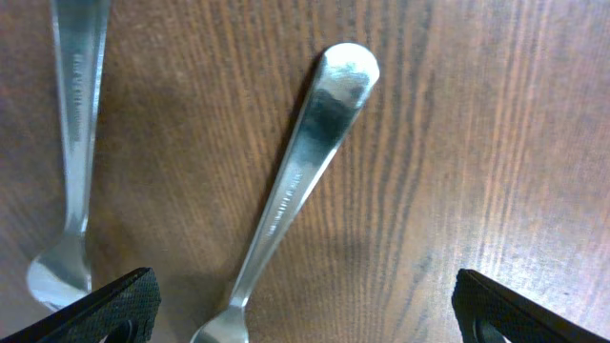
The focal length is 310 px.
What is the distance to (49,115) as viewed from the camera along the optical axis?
113 mm

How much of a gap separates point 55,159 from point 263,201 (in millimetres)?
84

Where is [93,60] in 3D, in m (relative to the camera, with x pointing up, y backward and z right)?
(0.036, -0.100, -0.068)

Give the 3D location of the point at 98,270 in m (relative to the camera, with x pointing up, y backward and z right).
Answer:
(-0.048, -0.149, -0.099)

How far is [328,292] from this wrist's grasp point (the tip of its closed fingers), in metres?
0.059

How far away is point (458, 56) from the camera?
97 millimetres

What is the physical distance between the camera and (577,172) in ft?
0.370

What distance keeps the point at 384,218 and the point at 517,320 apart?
6.2 cm

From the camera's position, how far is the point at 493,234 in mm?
127

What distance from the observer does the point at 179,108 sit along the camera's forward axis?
0.109 metres

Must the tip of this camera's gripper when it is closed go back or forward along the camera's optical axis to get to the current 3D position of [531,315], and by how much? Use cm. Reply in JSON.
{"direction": "back", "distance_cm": 3.0}

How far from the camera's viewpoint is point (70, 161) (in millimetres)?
116

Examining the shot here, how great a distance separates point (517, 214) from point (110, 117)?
16.0 centimetres

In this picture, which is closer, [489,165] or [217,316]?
[489,165]

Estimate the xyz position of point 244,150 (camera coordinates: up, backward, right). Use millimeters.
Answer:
(8, -115, -21)

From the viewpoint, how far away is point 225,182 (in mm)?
122

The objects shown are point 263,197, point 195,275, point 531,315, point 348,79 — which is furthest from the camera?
point 195,275

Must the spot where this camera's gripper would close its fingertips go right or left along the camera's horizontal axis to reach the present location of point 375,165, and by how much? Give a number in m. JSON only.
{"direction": "right", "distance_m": 0.027}

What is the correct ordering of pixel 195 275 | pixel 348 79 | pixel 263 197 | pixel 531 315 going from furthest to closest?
pixel 195 275
pixel 263 197
pixel 348 79
pixel 531 315

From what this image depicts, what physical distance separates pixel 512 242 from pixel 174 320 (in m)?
0.167

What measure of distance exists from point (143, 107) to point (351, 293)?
0.120 m

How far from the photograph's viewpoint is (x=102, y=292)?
2.92 inches

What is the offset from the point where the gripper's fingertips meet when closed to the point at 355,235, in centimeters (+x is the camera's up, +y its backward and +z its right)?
(0.7, -3.6, 2.3)

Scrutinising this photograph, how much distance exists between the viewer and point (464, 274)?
0.089m

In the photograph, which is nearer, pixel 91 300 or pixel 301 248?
pixel 91 300

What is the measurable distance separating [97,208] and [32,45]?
0.212 ft
